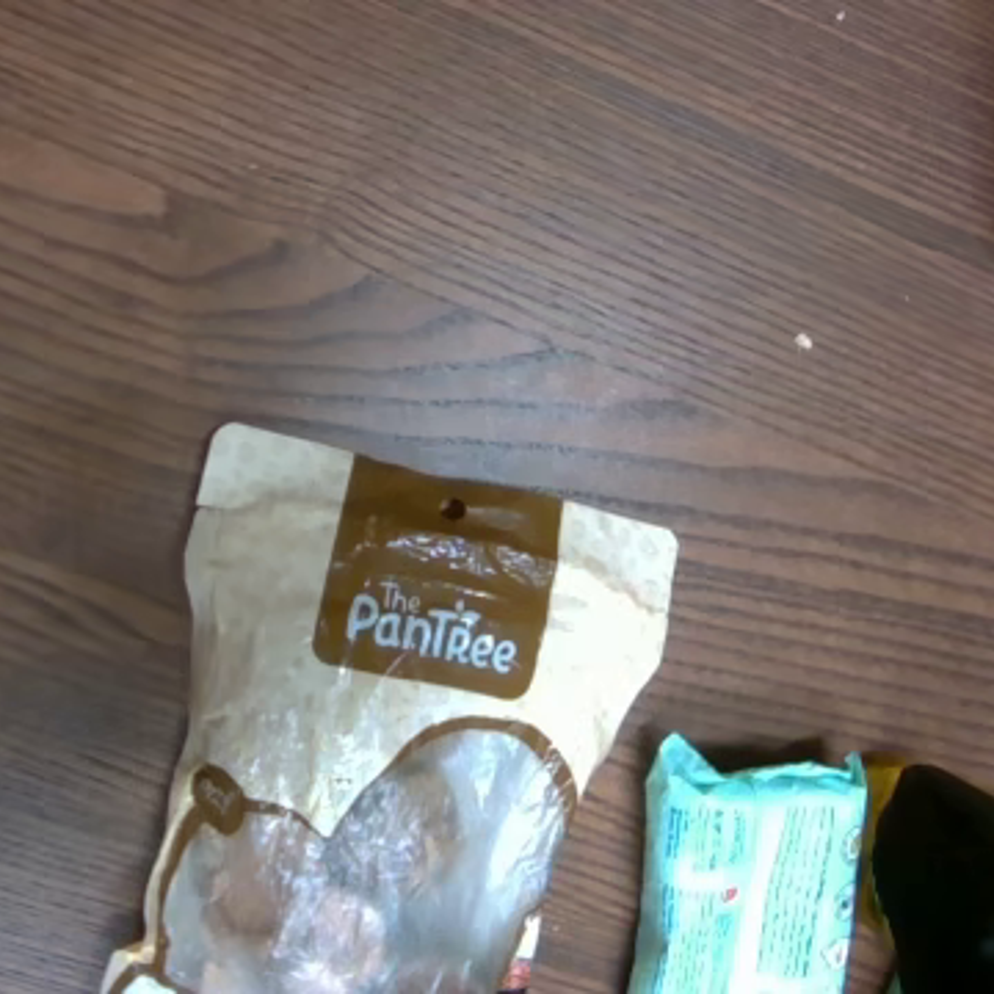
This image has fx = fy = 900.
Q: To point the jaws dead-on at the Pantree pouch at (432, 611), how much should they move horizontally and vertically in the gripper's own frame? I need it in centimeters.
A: 1.0 to the right / 7.7 down
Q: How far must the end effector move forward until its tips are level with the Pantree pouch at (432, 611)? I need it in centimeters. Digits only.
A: 15.7
